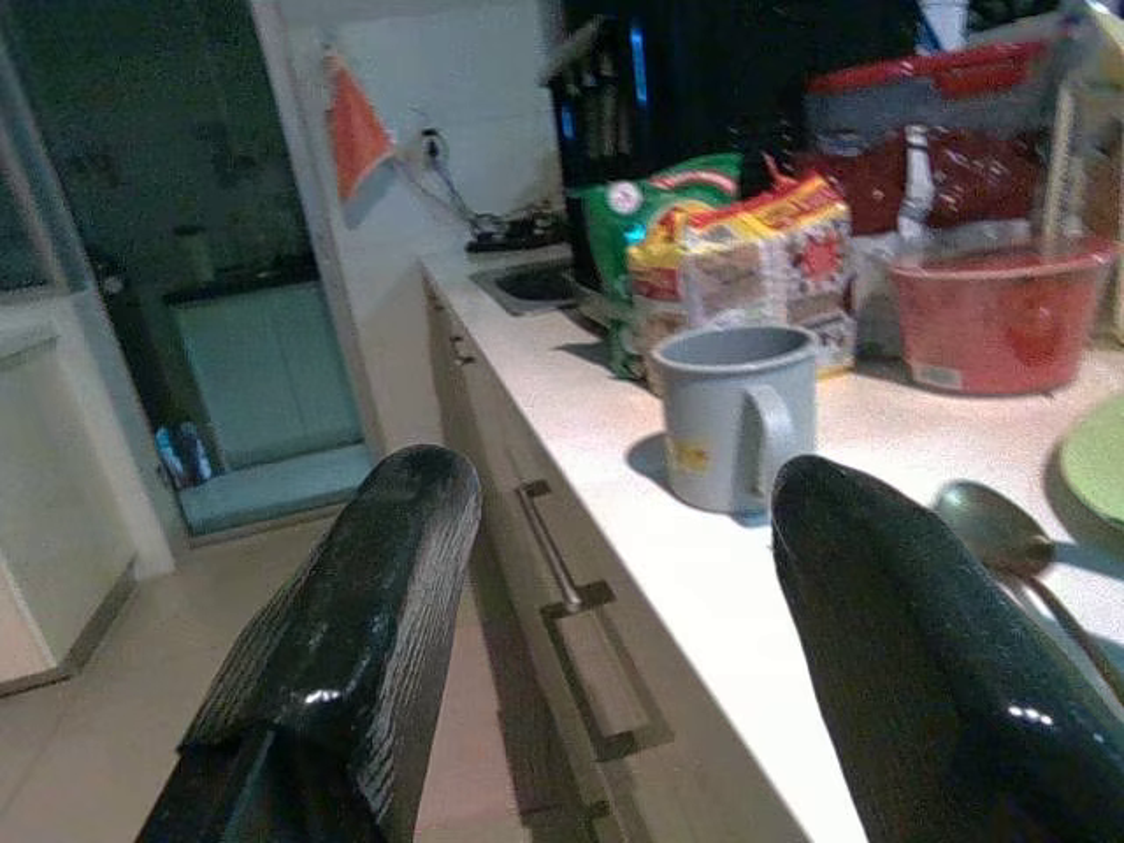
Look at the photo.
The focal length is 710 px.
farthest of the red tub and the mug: The red tub.
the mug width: 75 millimetres.
